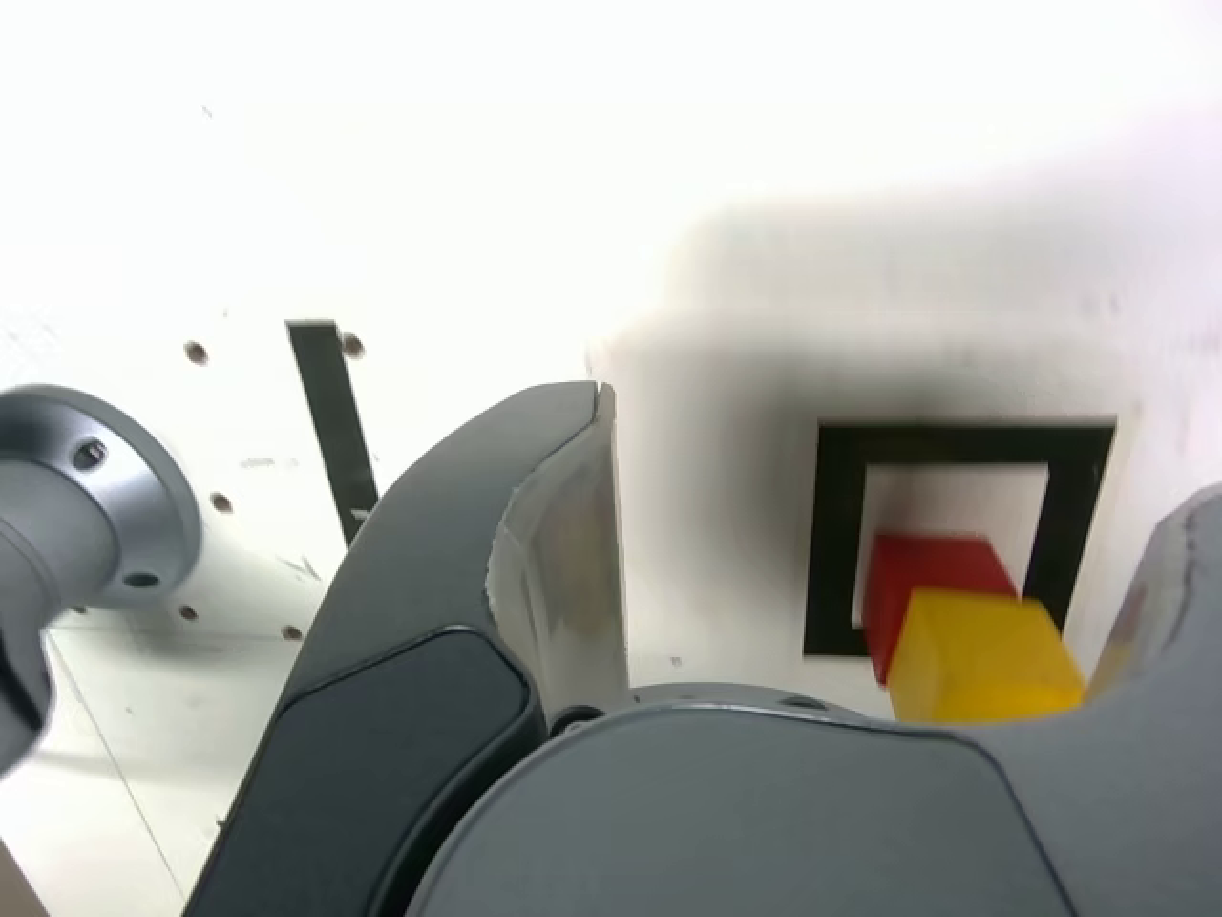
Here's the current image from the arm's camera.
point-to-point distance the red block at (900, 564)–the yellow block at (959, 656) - 50 mm
